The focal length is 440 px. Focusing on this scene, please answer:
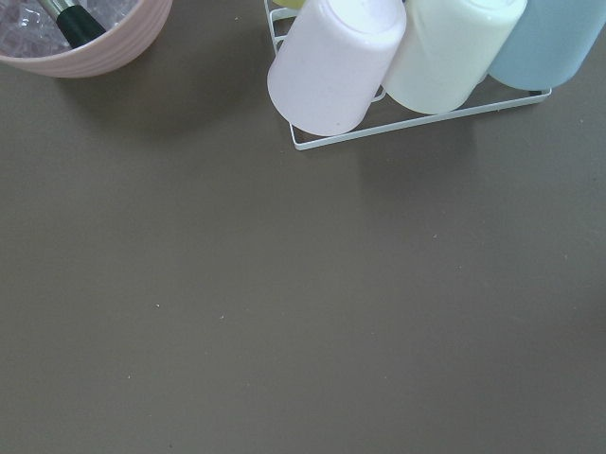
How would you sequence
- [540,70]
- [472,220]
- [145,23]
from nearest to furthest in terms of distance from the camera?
[540,70]
[145,23]
[472,220]

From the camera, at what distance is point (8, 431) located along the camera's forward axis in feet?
1.236

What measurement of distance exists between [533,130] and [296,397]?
1.010 ft

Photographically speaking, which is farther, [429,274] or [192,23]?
[192,23]

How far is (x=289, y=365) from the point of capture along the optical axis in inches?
14.63

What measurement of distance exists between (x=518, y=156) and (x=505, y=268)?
0.098m

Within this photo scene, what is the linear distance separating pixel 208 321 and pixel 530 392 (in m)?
0.273

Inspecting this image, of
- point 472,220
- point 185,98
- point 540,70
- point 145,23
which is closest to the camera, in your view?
point 540,70

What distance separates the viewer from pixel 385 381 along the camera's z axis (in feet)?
1.200

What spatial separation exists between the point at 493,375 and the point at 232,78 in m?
0.344

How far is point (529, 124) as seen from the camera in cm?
38.7

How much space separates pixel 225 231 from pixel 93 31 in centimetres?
18.7

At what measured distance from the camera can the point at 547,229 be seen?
37.4 centimetres

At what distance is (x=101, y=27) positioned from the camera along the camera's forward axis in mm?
342

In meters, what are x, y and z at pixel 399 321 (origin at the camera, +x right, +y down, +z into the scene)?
(0.081, 0.077, 0.371)

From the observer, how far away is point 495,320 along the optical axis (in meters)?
0.367

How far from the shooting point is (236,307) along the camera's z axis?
0.380 meters

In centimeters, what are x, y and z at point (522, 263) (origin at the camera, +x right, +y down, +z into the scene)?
(18.5, 2.9, 37.2)

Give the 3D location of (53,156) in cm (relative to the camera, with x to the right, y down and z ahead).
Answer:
(-23.1, -6.8, 40.6)

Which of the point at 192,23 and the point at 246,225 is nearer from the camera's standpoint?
the point at 246,225

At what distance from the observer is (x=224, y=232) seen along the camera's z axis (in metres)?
0.389

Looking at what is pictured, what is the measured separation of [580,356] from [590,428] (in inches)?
2.27

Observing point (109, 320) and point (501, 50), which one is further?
point (109, 320)
